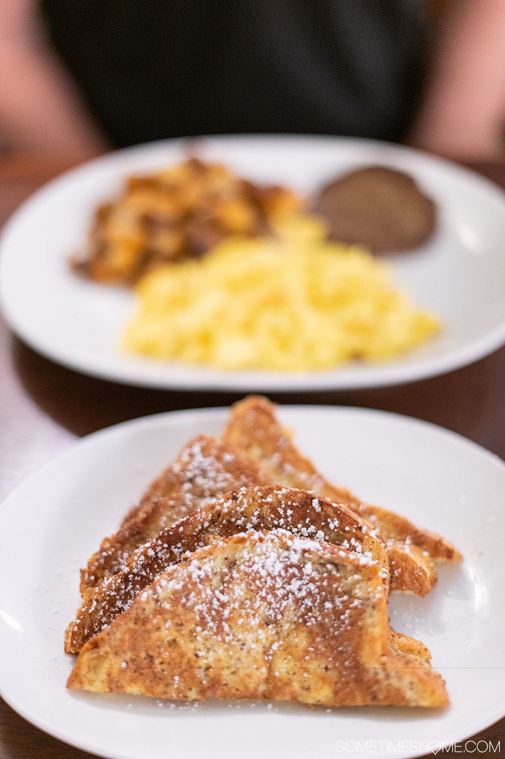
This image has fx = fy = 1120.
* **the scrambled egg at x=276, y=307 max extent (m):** 0.18
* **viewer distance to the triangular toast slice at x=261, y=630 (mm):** 400
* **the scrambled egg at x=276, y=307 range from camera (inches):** 26
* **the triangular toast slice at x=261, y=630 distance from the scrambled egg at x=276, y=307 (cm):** 29
